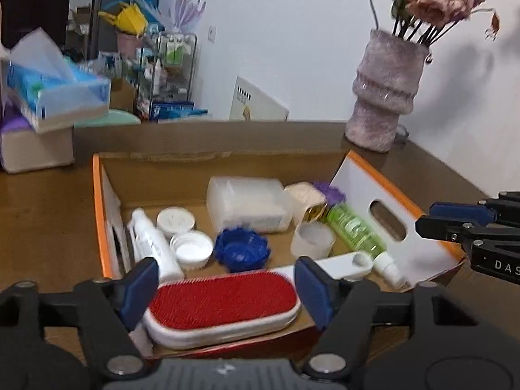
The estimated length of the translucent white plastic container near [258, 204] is ninety-four millimetres.
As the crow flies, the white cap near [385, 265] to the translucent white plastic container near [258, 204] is one hundred fifty-two millimetres.
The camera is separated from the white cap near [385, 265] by three hundred thirty-four millimetres.
